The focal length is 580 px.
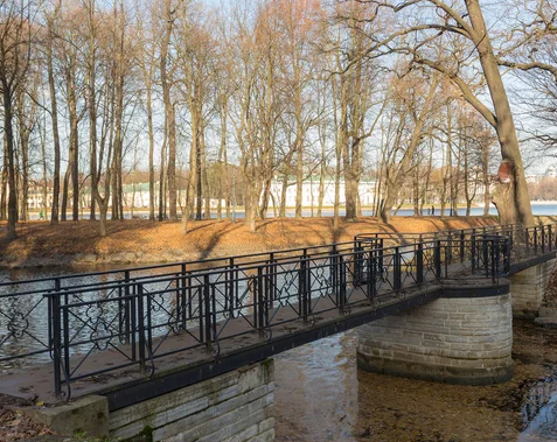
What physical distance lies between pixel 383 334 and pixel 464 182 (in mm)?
38532

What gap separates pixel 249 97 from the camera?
30.1 meters

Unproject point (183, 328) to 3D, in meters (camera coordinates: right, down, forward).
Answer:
(-1.21, 1.38, 7.44)

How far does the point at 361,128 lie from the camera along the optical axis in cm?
3643

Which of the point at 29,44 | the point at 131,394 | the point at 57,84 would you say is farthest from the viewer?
the point at 57,84

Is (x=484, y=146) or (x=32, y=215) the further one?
(x=32, y=215)

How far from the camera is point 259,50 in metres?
29.8

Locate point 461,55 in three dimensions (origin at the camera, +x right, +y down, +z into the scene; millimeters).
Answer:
(6649, -6014, 20811)

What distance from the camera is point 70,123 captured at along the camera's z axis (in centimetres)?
3479

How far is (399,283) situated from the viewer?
10.9m

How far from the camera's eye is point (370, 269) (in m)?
10.1

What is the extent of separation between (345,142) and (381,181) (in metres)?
11.1

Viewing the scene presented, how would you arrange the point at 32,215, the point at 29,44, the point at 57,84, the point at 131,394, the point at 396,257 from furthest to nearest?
the point at 32,215, the point at 57,84, the point at 29,44, the point at 396,257, the point at 131,394

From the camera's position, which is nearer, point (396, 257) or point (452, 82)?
point (396, 257)

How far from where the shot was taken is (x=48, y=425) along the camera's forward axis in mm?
4879

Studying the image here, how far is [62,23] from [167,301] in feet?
69.5

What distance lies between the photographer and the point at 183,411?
6.23 metres

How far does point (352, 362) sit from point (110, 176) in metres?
32.2

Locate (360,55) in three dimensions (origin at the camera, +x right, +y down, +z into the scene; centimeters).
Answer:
(267, -542, 1879)

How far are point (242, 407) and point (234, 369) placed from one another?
53cm

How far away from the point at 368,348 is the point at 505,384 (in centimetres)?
277

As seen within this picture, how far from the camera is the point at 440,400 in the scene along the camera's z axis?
10.6 meters

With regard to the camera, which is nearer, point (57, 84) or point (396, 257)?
point (396, 257)
